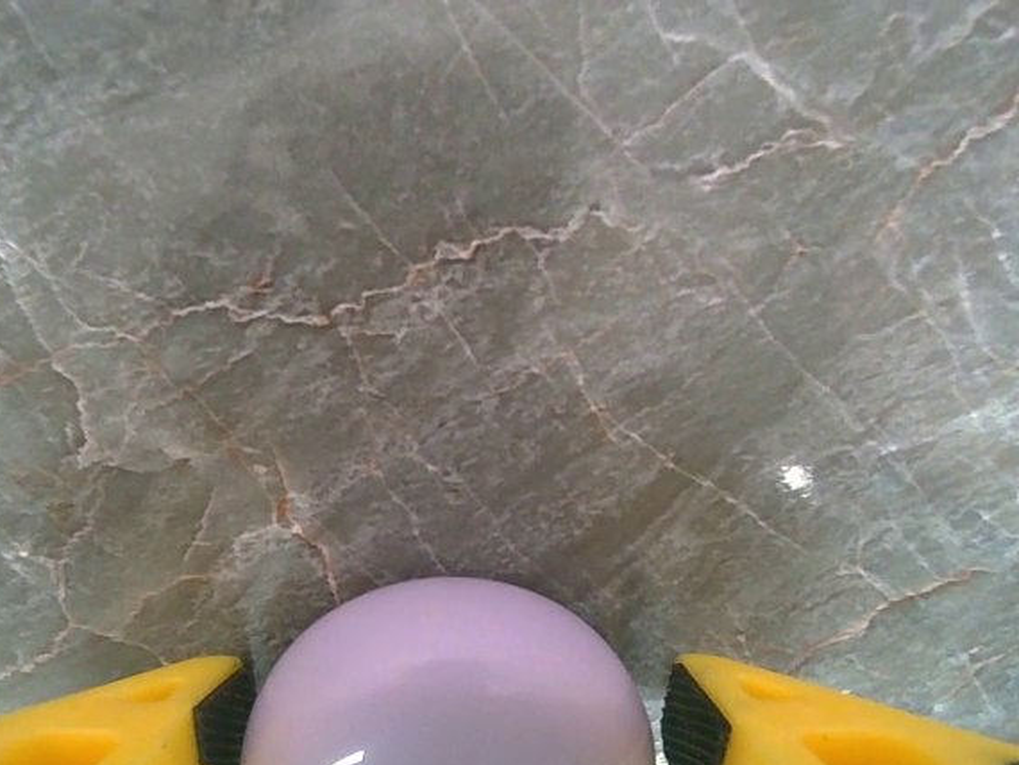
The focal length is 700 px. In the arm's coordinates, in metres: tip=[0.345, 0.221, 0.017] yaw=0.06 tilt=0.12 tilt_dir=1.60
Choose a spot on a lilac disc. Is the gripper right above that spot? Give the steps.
Lilac disc: pixel (447, 715)
Where the gripper would land: (456, 686)
Error right in the image ~ -0.001 m
Error up in the image ~ 0.009 m, ignoring height (the point only appears below the landing spot because of the viewpoint)
Image right, in the arm's axes = (cos(yaw), sin(yaw)) = (cos(0.06), sin(0.06)) = (0.998, 0.060)
Image up, in the arm's axes = (-sin(yaw), cos(yaw)) = (-0.060, 0.998)
Move = error right * image right + error up * image up = -0.001 * (0.998, 0.060) + 0.009 * (-0.060, 0.998) = (-0.002, 0.009) m
Goal = tip + move = (0.345, 0.221) + (-0.002, 0.009) = (0.343, 0.230) m
Distance to move = sqrt((-0.002)**2 + 0.009**2) = 0.009 m
Lined up (within 0.02 m)? 0.009 < 0.02, so yes
